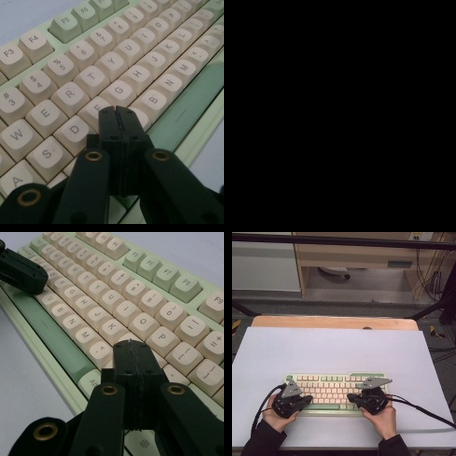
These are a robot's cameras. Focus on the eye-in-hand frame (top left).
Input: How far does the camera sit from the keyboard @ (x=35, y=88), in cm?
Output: 11.5 centimeters.
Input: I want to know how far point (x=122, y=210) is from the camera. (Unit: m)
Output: 0.086 meters.
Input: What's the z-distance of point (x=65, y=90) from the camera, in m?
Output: 0.120 meters.
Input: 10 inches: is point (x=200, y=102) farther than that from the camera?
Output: No.
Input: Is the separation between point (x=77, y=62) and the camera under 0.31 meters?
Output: Yes.
